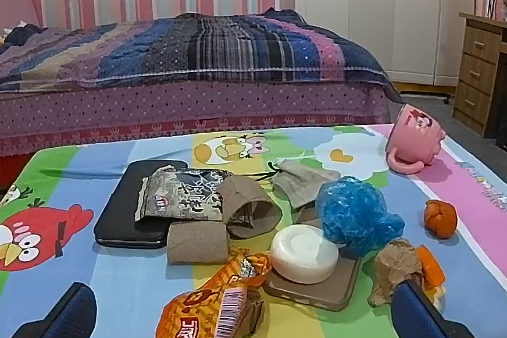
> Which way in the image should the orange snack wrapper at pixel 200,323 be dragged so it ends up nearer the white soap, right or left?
right
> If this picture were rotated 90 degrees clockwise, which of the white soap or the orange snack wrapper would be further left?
the orange snack wrapper
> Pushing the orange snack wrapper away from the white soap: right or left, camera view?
left
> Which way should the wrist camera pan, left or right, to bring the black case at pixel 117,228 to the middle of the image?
left
